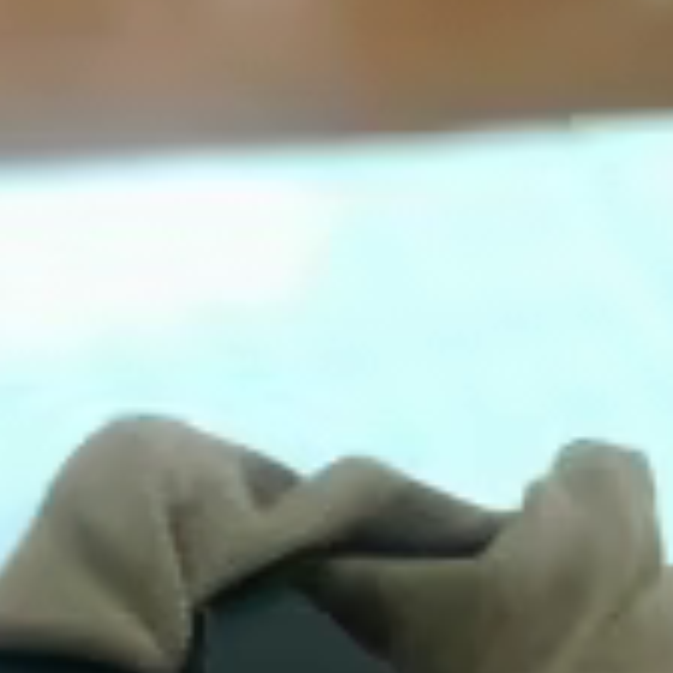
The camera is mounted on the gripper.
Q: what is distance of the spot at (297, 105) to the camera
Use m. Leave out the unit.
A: 0.949
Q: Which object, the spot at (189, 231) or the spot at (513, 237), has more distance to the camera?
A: spot at (513, 237)
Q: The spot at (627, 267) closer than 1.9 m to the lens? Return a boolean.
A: True
